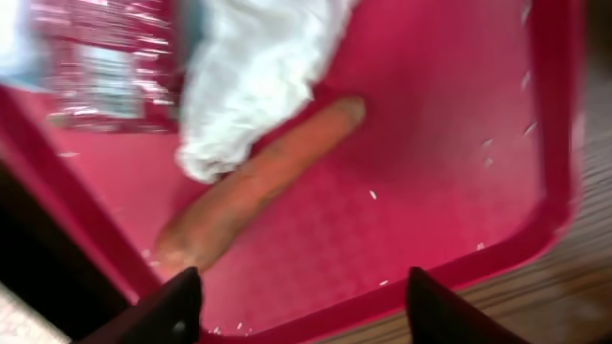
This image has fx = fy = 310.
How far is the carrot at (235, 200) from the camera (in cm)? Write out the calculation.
Real size ≈ 13.4 cm
Edges: (165, 268), (343, 97)
Size in the image = √((343 - 165)² + (268 - 97)²) = 247 px
Depth = focal length · real size / size in the image = 310 · 13.4 / 247 = 16.8 cm
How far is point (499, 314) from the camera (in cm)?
25.8
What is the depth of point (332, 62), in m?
0.162
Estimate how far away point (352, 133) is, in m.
0.180
